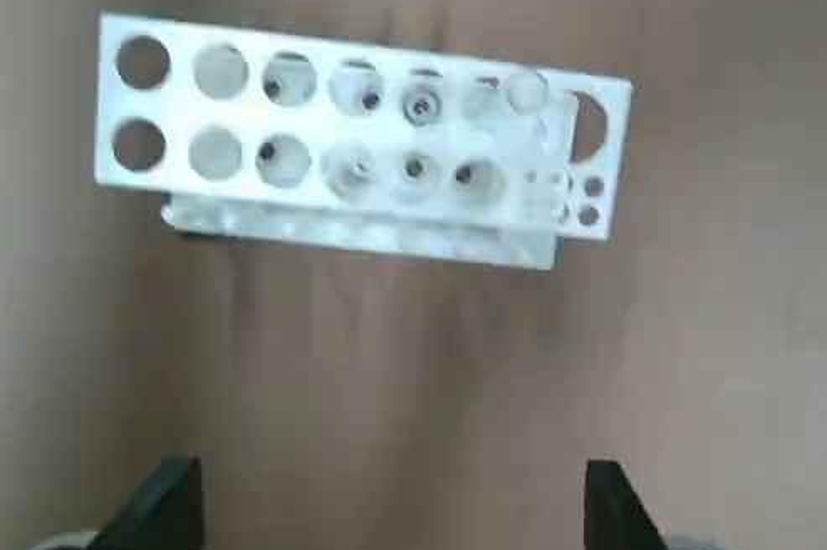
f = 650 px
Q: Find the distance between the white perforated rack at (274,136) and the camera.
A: Seen from the camera, the white perforated rack lies at a depth of 27.4 centimetres.
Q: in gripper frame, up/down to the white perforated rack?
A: The gripper's vertical error to the white perforated rack, expressed in its own frame, is 8.6 centimetres up.
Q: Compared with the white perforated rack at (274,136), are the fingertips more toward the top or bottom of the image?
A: The fingertips are nearer the bottom of the image than the white perforated rack at (274,136).
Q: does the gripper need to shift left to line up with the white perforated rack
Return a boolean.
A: true
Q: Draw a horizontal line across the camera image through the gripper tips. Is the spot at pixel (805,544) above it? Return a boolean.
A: False.
